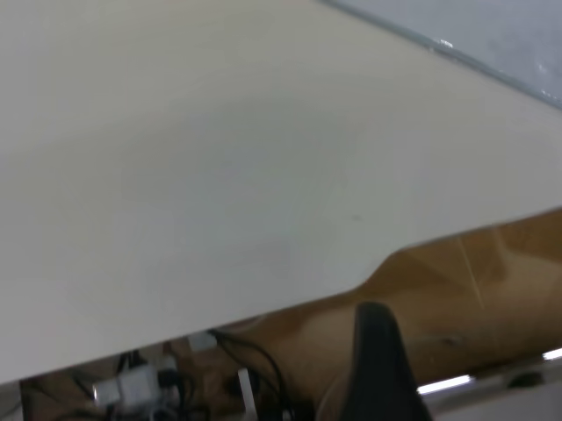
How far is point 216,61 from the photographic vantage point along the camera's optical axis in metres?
0.503

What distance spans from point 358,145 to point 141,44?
0.223m

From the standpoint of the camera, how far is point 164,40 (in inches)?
19.95

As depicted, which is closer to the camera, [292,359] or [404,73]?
[404,73]

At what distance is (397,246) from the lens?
1.527 feet

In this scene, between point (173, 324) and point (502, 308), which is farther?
point (502, 308)

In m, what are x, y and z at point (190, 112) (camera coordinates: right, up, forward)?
(-0.088, 0.095, 0.492)

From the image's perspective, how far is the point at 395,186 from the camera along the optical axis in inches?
18.79

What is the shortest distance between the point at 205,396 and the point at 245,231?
0.874m

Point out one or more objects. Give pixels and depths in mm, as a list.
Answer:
- white plug [140,386]: 1128 mm

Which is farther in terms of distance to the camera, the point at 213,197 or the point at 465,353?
the point at 465,353

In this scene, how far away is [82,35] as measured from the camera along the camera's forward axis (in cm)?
50.8

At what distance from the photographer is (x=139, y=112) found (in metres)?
0.492

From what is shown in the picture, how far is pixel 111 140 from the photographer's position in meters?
0.486

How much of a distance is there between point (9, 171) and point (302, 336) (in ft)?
2.918

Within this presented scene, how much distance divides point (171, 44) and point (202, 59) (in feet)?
0.107

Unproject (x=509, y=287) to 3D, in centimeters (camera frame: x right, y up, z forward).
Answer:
(53.3, -16.9, 129.9)

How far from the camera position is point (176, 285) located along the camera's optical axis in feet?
1.500
